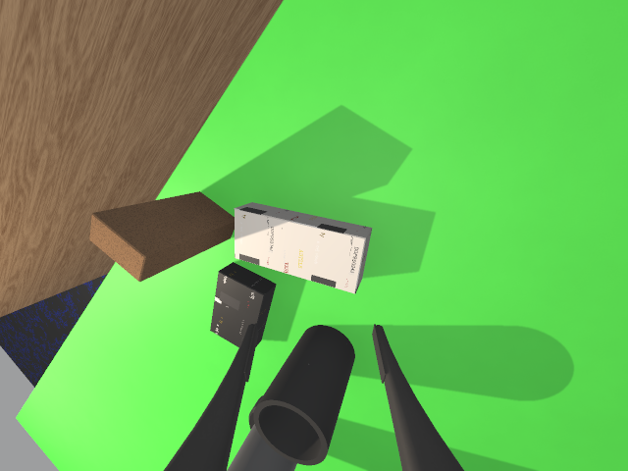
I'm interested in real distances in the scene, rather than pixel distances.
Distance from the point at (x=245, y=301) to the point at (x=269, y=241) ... 8 cm
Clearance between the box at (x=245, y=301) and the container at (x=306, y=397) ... 4 cm
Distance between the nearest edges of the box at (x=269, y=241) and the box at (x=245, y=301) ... 3 cm
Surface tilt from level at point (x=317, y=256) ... 0°
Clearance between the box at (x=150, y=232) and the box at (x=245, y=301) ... 3 cm
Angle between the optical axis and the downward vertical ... 28°
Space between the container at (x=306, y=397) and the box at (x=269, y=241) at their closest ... 6 cm
